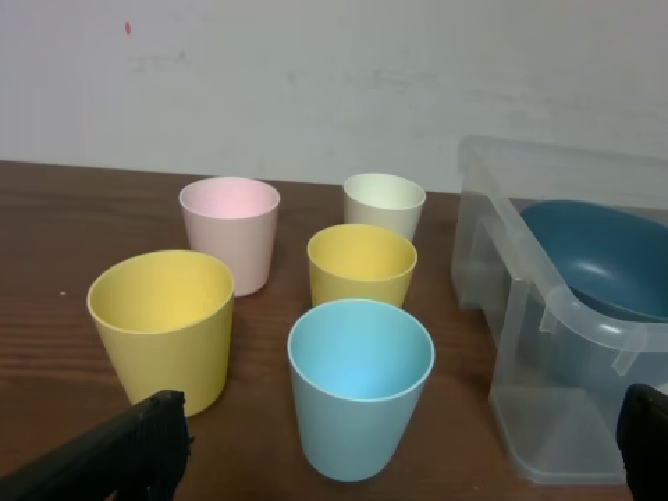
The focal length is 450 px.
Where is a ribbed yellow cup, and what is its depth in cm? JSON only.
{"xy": [160, 298], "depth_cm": 29.3}
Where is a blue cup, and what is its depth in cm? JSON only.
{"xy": [361, 347], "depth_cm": 27.7}
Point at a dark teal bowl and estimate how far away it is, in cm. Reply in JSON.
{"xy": [636, 270], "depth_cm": 40.1}
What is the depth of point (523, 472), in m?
0.27
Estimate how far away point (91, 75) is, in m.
0.51
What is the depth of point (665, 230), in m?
0.38
